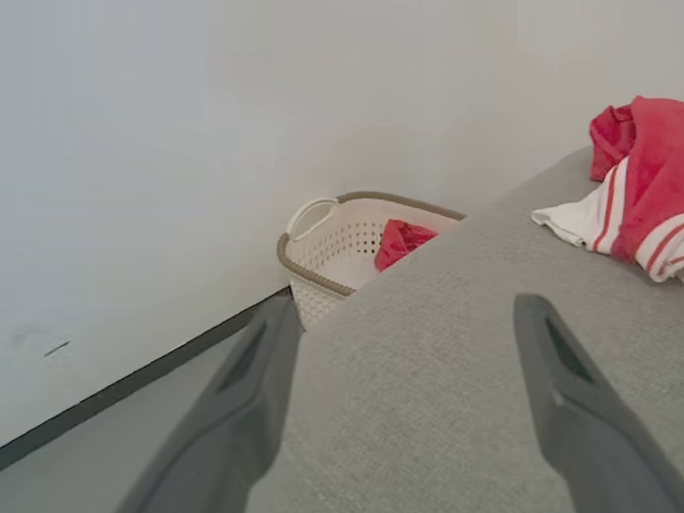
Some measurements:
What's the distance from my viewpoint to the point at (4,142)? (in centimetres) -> 56.8 cm
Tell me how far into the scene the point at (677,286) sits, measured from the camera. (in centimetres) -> 30.1 cm
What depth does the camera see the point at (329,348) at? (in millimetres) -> 314 mm
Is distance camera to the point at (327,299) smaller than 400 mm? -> no
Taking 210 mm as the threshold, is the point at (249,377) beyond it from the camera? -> no
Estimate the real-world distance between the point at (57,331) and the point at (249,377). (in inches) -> 27.4 in
